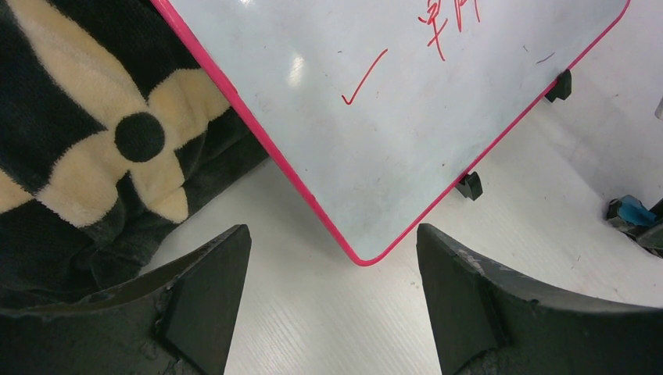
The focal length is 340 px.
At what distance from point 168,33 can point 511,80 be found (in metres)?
0.28

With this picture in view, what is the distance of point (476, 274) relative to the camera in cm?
8.8

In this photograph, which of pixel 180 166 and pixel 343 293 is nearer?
pixel 180 166

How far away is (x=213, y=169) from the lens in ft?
0.91

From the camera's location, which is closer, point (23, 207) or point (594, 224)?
point (23, 207)

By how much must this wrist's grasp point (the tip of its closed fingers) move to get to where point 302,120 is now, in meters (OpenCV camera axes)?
(-0.018, -0.059, 0.050)

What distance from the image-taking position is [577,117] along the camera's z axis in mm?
370

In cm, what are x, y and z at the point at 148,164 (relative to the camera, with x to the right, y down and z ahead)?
(-12.5, -1.6, 22.3)

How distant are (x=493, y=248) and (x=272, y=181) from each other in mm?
225

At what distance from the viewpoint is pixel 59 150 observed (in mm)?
176

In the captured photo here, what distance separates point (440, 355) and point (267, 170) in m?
0.25

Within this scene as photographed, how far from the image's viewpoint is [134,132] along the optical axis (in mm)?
203

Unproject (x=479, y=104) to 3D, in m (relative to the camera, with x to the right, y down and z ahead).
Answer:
(0.124, -0.073, 0.291)

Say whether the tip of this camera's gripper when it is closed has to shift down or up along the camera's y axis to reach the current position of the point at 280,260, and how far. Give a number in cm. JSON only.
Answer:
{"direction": "down", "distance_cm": 4.8}

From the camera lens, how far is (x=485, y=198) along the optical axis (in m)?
0.34

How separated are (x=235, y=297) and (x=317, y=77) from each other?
0.13 m

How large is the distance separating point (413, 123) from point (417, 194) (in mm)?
68

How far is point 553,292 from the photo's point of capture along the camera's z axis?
77 millimetres

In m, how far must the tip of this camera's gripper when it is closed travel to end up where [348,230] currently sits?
0.11

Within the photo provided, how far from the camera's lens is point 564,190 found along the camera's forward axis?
0.35 m

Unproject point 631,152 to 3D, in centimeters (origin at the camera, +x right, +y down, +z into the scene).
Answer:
(31.9, -3.9, 36.3)

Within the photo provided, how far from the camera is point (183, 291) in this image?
8.6 cm

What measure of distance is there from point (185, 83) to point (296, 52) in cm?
8.2

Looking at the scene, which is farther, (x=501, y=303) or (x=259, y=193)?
(x=259, y=193)

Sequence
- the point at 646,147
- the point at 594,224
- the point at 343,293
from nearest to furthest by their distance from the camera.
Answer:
the point at 343,293 < the point at 594,224 < the point at 646,147

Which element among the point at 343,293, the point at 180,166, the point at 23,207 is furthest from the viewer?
the point at 343,293

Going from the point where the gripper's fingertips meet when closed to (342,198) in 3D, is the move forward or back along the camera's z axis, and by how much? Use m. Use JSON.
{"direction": "forward", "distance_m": 0.094}
